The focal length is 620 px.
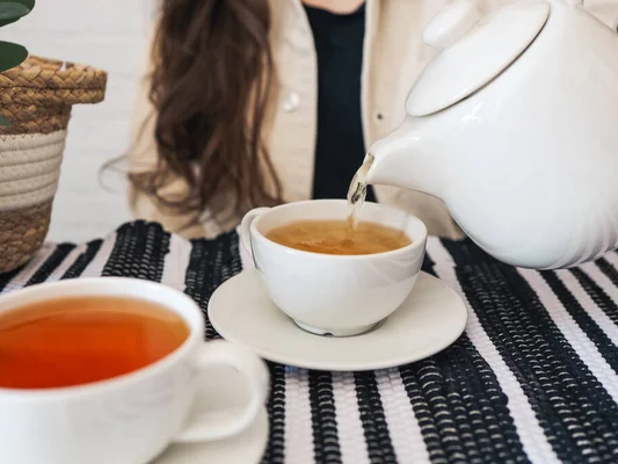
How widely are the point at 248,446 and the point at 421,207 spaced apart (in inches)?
30.2

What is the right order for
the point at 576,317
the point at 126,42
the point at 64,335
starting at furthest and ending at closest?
the point at 126,42, the point at 576,317, the point at 64,335

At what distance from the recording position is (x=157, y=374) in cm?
30

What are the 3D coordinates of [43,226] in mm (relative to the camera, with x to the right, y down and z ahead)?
(-277, -5, 647)

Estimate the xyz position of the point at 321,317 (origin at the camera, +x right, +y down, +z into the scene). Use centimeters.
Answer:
(1, 6, 47)

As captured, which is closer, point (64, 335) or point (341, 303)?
point (64, 335)

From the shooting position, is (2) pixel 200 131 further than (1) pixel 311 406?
Yes

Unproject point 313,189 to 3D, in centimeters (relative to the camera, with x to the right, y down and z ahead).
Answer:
(1, -8, 111)

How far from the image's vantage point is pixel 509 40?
0.45 meters

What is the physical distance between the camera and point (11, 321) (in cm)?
36

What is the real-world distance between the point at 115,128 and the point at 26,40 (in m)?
0.27

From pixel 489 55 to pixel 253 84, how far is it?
2.18 feet

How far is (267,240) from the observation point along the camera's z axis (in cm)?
48

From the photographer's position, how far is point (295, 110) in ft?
3.48

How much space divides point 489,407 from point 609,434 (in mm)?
71

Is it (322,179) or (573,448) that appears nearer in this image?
(573,448)

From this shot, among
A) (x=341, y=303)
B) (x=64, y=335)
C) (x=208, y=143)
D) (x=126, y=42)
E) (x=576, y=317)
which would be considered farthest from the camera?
(x=126, y=42)

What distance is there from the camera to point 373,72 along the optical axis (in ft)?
3.42

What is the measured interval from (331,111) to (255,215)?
546 mm

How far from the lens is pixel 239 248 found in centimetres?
72

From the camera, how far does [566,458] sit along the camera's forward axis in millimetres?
361

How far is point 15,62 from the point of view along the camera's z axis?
45 cm

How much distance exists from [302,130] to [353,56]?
0.16m
